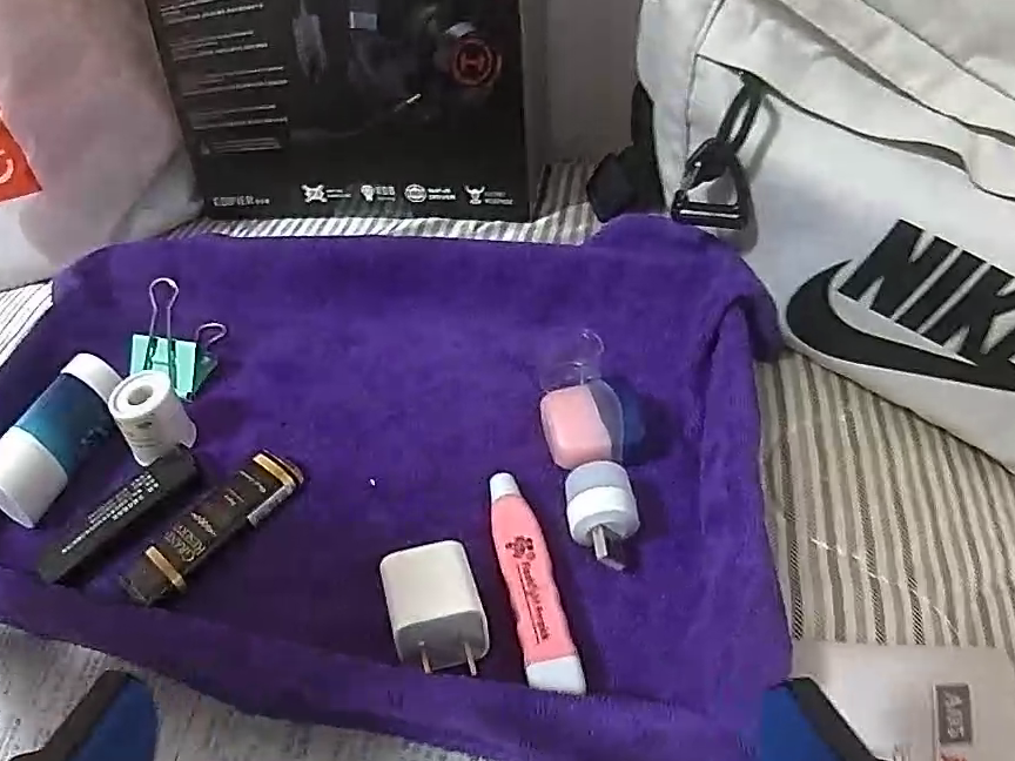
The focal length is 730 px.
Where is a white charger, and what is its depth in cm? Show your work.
Pixel: (439, 621)
Endpoints: (391, 623), (480, 603)
Apparent size = √((480 - 391)² + (623 - 603)²) = 91 px
True size ≈ 2.6 cm
Depth = focal length × true size / apparent size = 730 × 2.6 / 91 = 20.9 cm
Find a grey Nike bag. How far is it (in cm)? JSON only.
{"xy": [994, 203], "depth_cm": 19.4}
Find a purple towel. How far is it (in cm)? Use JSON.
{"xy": [381, 362], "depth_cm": 31.5}
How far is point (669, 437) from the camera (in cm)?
27.0
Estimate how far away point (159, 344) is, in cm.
31.4
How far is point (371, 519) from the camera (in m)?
0.261
